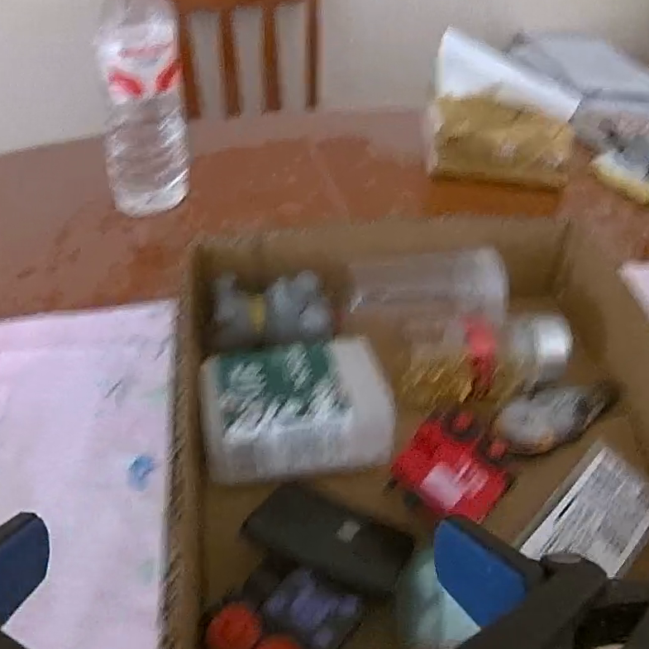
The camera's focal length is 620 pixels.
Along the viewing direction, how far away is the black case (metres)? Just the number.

0.242

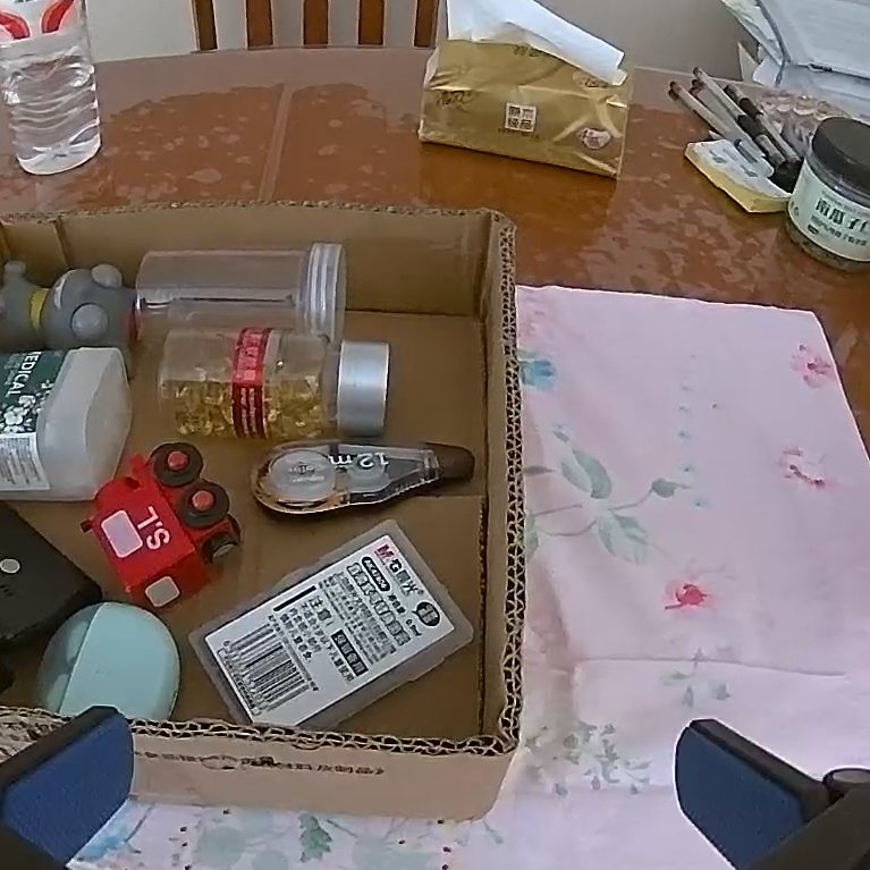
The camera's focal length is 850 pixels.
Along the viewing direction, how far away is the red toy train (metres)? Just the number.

0.291

